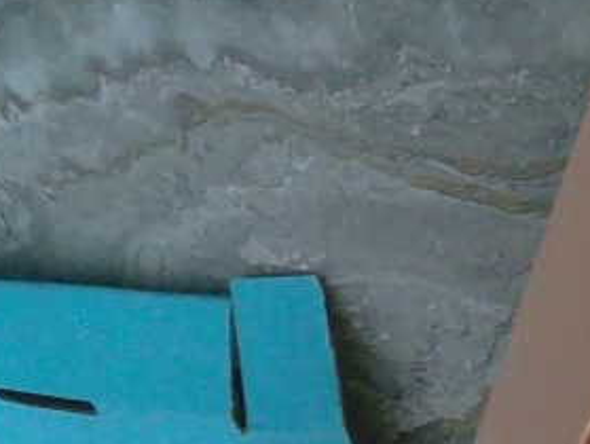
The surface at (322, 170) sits 6.1 inches from the camera.
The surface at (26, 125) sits 7.9 inches from the camera.
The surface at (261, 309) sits 7.1 inches from the camera.
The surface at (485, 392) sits 6.6 inches from the camera.
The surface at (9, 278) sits 10.1 inches from the camera.
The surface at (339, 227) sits 6.4 inches from the camera.
